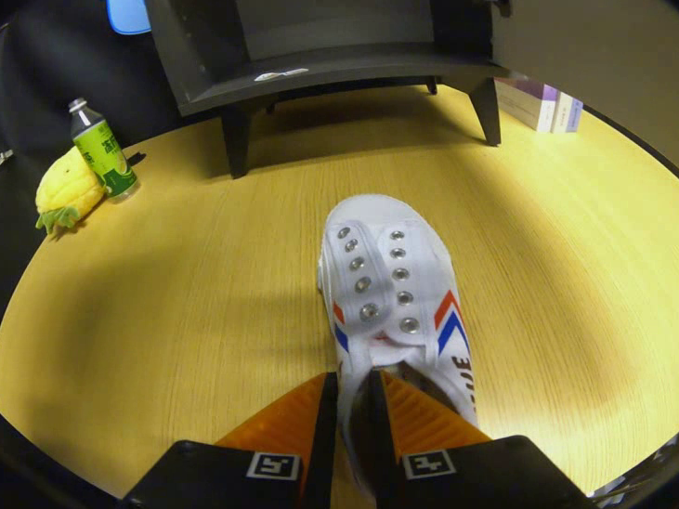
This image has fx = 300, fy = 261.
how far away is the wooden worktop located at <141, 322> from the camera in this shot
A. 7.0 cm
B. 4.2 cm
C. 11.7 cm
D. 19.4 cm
D
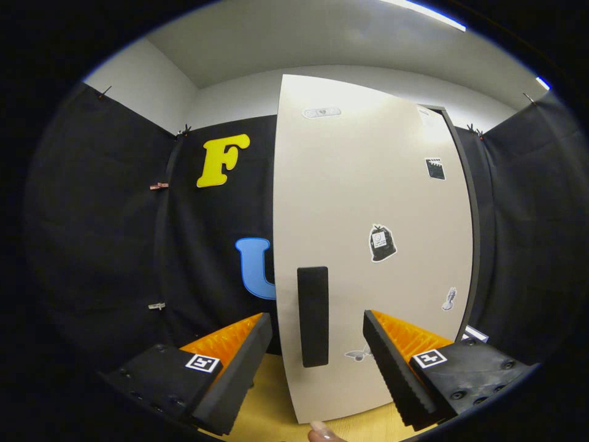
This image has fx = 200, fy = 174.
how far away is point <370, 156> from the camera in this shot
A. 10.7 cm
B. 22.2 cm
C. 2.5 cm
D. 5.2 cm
B
